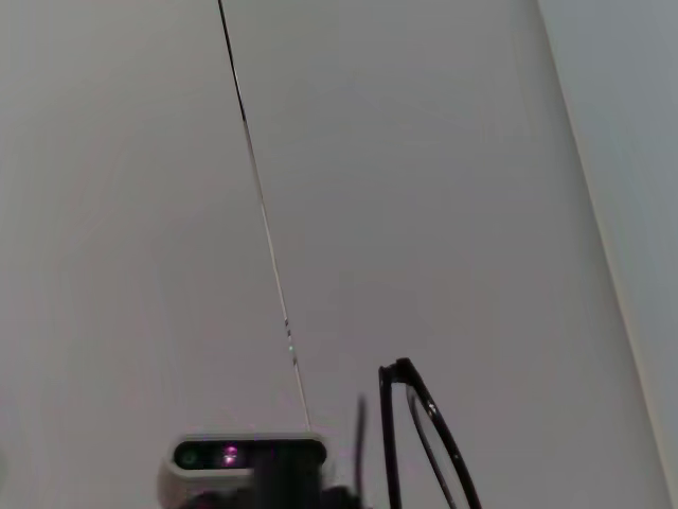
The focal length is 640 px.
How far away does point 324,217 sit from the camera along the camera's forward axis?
674 mm

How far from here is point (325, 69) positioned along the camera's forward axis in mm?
703

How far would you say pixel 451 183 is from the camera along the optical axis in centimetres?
70.3

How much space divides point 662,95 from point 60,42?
1.930ft

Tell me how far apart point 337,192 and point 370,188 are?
36 millimetres

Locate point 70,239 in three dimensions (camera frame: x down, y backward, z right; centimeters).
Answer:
(-1.7, -63.6, -27.1)

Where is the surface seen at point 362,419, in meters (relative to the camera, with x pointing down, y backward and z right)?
(0.161, -0.635, 0.016)

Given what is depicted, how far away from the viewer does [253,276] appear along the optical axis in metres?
0.66

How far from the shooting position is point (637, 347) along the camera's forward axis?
0.68 meters

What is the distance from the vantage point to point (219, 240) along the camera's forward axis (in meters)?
0.66

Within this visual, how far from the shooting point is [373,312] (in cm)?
66.2

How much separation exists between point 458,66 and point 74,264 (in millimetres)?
459

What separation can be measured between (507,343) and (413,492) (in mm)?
181

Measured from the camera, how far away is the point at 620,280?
67.7 cm

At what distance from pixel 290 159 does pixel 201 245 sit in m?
0.13

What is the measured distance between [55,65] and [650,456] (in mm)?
731

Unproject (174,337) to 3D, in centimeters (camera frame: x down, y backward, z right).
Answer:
(8.1, -63.7, -17.0)

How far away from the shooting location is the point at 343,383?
651mm
